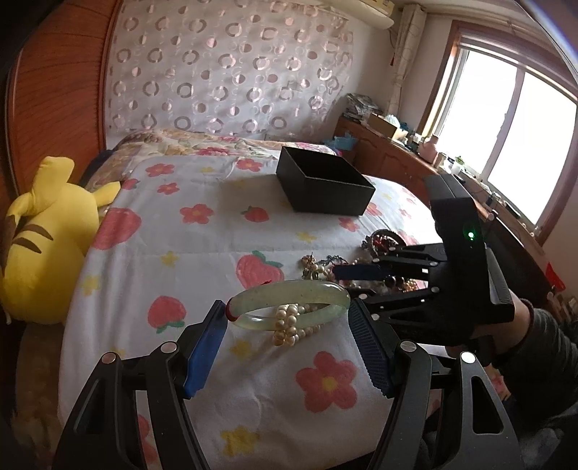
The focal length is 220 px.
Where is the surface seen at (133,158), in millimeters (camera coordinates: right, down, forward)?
(-707, -398, 774)

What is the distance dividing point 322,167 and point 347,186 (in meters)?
0.120

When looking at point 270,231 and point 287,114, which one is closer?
point 270,231

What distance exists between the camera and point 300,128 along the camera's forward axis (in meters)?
2.049

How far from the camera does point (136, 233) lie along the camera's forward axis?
0.214m

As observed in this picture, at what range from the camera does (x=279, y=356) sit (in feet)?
0.535

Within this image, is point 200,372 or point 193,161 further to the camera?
point 193,161

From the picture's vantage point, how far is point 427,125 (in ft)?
5.163

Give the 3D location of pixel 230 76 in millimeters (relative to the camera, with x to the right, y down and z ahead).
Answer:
(-511, -1491, 1489)

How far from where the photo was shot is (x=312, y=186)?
294mm

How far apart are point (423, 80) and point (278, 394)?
251.3cm

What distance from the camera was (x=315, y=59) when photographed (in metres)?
1.543

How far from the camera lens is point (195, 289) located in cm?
18.8

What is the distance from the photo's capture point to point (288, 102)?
1.832m

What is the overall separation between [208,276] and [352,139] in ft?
6.843

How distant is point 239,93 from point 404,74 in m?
1.663

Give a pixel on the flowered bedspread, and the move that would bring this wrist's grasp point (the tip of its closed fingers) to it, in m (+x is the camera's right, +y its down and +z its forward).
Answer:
(173, 260), offset (-0.116, -0.020, 0.073)

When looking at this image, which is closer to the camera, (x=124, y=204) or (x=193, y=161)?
(x=124, y=204)
